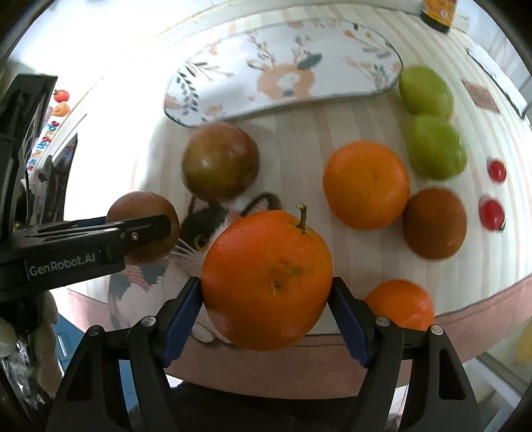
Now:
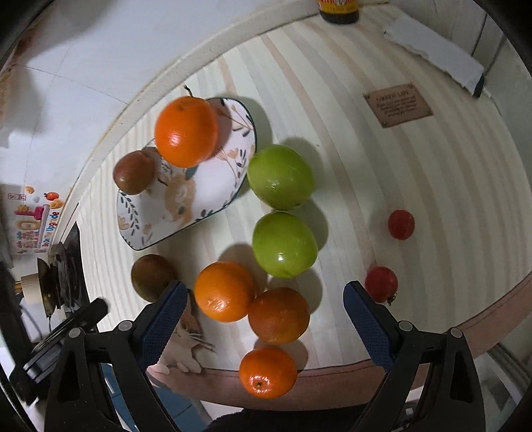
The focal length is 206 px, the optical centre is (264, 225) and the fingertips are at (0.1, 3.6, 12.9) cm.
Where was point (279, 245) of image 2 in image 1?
[445, 142]
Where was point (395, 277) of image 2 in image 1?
[501, 210]
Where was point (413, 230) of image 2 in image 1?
[505, 178]
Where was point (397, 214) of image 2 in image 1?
[496, 164]
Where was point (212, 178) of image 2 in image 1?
[341, 75]
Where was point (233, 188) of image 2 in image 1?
[373, 87]
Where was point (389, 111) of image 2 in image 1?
[477, 97]
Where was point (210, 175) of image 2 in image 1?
[337, 72]
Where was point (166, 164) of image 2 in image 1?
[265, 54]
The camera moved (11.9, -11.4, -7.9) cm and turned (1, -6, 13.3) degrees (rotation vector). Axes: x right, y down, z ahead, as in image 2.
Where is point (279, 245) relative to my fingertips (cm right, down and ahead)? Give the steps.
Match in image 1: (445, 142)
Lens distortion: too large to triangulate
Estimated depth ≈ 16.3 cm
Right of the camera = (x - centre x) · depth / focal length = (279 - 264) · 16.3 / 206 = 1.2 cm
Down from the camera = (y - centre y) · depth / focal length = (245 - 225) · 16.3 / 206 = 1.6 cm
Offset = (right, down, depth) - fingertips = (1.2, 1.6, 16.3) - (0.1, 3.6, 12.9) = (1.1, -2.0, 3.4) cm
Between the fingers? no
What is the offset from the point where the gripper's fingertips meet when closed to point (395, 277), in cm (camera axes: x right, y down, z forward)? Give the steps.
Match in image 1: (501, 210)
Lens distortion: too large to triangulate
Estimated depth ≈ 14.9 cm
Right of the camera ≈ 11.4 cm
Down from the camera ≈ 4.5 cm
Offset = (right, down, depth) - fingertips = (11.4, 4.5, 14.9) - (0.1, 3.6, 12.9) = (11.3, 0.9, 2.0) cm
Between the fingers? no
